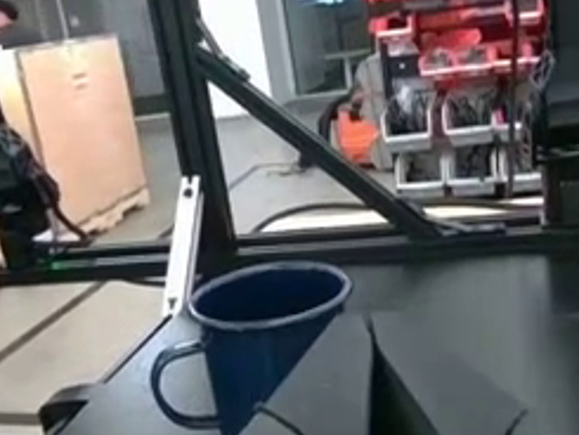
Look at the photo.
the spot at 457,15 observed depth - 2118 millimeters
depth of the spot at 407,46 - 2194 millimeters
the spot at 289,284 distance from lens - 500 millimeters
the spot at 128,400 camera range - 545 millimeters
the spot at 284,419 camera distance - 71 millimeters
